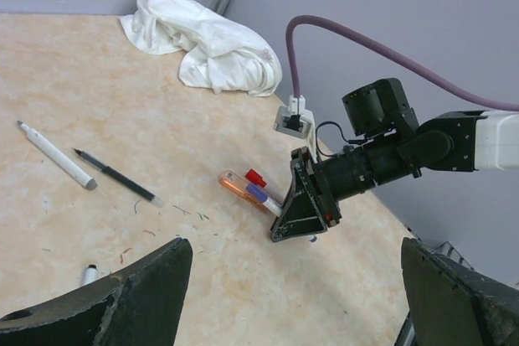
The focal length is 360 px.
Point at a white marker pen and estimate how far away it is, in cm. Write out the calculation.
Pixel: (34, 136)
Opposite edges: (17, 122), (94, 188)
Size in pixels = √((94 − 17)² + (188 − 122)²) = 101 px
Physical size ≈ 11.2 cm
Distance from the camera = focal length × physical size ÷ size in pixels = 360 × 11.2 ÷ 101 = 39.9 cm
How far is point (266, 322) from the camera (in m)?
0.427
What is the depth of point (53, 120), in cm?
43.2
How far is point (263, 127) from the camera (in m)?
0.660
